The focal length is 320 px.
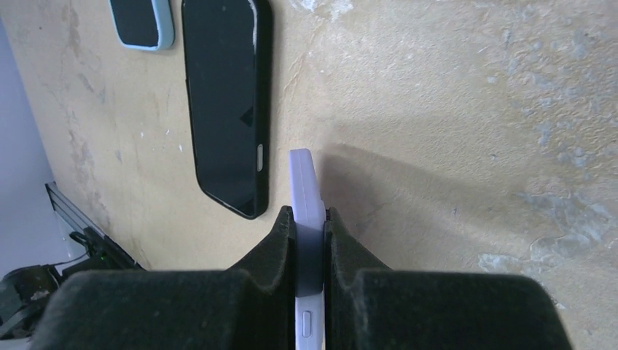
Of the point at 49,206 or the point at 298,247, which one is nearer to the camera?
the point at 298,247

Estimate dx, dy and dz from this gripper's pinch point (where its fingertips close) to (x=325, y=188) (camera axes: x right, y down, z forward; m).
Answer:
(0.008, -0.010, 0.047)

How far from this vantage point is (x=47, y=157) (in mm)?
601

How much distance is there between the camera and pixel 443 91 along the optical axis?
13.7 centimetres

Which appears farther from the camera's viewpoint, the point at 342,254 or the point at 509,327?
the point at 342,254

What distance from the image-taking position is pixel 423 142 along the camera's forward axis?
150mm

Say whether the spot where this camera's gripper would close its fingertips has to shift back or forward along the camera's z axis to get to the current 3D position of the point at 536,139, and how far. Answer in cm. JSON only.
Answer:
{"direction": "back", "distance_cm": 2.8}

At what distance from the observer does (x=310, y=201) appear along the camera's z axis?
125 mm

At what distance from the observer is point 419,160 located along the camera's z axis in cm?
15.4

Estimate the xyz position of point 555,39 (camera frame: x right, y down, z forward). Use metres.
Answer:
(0.084, -0.050, 0.110)

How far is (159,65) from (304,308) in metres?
0.240

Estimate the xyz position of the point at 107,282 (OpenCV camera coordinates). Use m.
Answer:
(-0.023, 0.011, 0.034)

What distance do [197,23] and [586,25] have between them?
199 mm

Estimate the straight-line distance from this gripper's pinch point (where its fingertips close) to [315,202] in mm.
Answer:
25

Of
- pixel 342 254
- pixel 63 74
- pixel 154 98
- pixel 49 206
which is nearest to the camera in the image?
pixel 342 254

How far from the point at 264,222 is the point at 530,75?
0.190 m

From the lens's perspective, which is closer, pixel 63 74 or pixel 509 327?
pixel 509 327

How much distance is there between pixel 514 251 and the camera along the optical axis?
14.0cm

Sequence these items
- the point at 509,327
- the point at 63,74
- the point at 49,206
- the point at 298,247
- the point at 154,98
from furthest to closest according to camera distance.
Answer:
the point at 49,206 > the point at 63,74 > the point at 154,98 > the point at 298,247 > the point at 509,327

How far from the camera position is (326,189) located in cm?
19.6

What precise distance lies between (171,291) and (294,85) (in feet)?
0.545

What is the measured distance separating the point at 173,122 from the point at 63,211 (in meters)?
0.553

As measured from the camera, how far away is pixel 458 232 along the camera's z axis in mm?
153

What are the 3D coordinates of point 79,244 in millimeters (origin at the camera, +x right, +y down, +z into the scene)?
(-490, 133, 649)

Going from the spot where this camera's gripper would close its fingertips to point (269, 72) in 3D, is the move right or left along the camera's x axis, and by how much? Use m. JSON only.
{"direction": "left", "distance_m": 0.026}

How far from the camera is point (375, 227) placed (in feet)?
0.600

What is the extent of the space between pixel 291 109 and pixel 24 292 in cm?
47.6
